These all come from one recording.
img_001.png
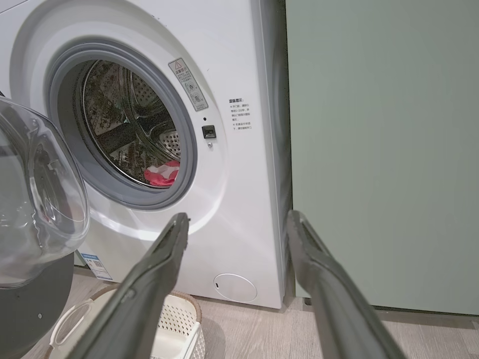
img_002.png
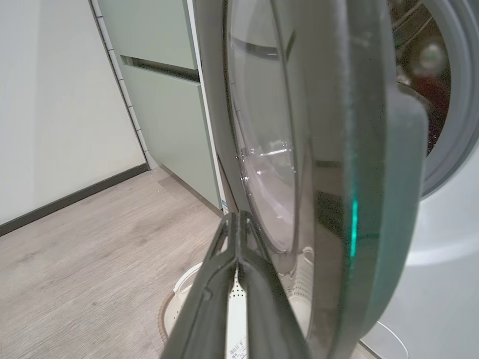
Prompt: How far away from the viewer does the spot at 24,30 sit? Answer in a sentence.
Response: The spot at 24,30 appears at a camera distance of 75.1 cm.

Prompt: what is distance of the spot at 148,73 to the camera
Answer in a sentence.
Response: The distance between the camera and the spot at 148,73 comes out to 73.7 cm.

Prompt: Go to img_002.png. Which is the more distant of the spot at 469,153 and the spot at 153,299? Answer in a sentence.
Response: Between the spot at 469,153 and the spot at 153,299, the greater distance from the camera belongs to the spot at 153,299.

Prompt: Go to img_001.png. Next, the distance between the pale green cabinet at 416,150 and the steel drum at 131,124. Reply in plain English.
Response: Straight-line distance, the pale green cabinet at 416,150 to the steel drum at 131,124: 74.7 cm.

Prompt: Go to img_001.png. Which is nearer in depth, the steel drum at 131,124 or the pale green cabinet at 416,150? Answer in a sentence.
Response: From the camera's viewpoint, the closer of the steel drum at 131,124 and the pale green cabinet at 416,150 is the pale green cabinet.

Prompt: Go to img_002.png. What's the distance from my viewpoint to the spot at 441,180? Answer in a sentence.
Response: The spot at 441,180 sits 26.2 cm from the camera.

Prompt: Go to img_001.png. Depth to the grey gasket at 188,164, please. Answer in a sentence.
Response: The camera is separated from the grey gasket at 188,164 by 46.2 cm.

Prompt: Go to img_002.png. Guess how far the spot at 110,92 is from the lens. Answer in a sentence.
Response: The estimated depth of the spot at 110,92 from the camera is 99.4 cm.

